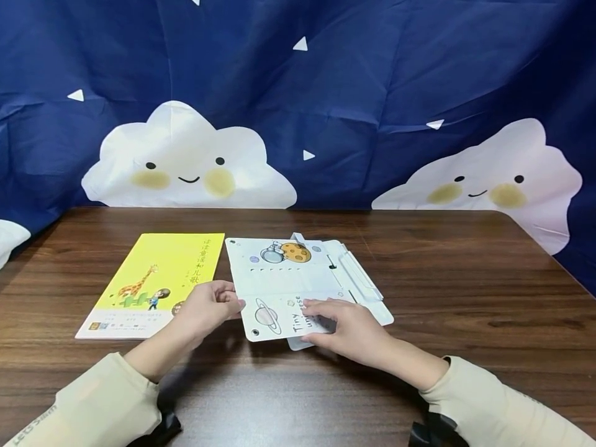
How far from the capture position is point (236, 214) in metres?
0.669

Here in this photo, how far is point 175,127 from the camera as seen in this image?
0.554 m

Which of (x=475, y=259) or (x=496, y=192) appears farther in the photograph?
(x=496, y=192)

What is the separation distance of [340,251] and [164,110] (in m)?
0.435

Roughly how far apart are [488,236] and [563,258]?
0.124 m

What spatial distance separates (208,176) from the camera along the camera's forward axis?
652 mm

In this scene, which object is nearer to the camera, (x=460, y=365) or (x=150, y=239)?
(x=460, y=365)

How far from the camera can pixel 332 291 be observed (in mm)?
475

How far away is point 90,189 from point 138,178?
117mm

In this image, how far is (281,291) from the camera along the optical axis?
44.0cm

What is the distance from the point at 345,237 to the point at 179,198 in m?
0.392

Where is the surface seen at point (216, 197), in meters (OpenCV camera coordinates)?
(-0.185, -0.066, 0.673)

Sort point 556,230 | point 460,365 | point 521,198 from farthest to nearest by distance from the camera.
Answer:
point 521,198, point 556,230, point 460,365

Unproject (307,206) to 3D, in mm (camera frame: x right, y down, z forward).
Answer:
(21, -44, 678)

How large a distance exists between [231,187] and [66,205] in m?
0.377

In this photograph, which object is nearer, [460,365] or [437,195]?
[460,365]

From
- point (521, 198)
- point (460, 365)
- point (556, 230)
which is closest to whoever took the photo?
point (460, 365)

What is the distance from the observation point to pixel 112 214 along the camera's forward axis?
66.8 cm

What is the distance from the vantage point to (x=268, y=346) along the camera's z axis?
413mm

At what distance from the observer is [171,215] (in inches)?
26.10

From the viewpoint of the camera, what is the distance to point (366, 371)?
384 millimetres

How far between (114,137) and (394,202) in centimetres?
60.8

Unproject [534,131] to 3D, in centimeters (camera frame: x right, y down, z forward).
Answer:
(43.6, -18.8, 55.0)
